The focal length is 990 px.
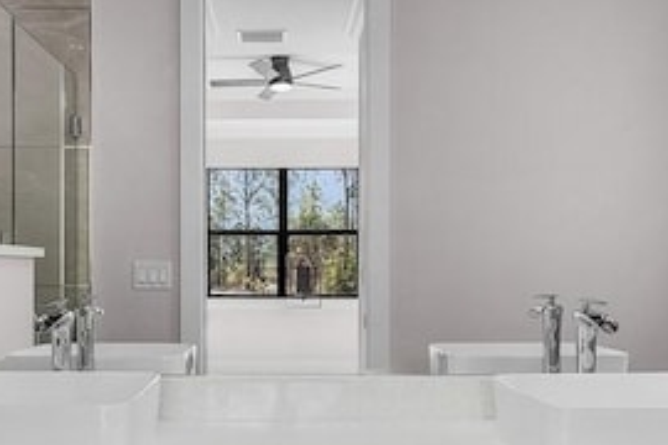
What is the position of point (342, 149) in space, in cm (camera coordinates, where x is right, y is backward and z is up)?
(2, -216, 16)

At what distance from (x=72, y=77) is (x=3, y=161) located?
9.8 inches

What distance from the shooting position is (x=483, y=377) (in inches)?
85.3

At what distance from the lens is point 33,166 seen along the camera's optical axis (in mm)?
2191

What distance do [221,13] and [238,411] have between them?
0.88 m

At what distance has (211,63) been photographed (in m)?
2.17

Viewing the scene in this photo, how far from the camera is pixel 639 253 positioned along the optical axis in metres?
2.19

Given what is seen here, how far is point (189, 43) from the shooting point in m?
2.17

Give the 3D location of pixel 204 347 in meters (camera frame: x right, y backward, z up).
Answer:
(-0.29, -2.16, -0.28)

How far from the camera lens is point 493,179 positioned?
2.18 metres

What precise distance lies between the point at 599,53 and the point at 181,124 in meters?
0.93

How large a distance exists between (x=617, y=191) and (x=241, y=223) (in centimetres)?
82

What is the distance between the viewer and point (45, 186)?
2185mm

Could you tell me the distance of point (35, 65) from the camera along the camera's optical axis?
7.19 ft

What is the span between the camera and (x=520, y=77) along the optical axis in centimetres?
219

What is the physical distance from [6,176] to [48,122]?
0.16m

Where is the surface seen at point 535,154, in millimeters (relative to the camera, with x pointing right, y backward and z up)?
(440, -2179, 148)

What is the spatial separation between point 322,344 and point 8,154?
824 millimetres
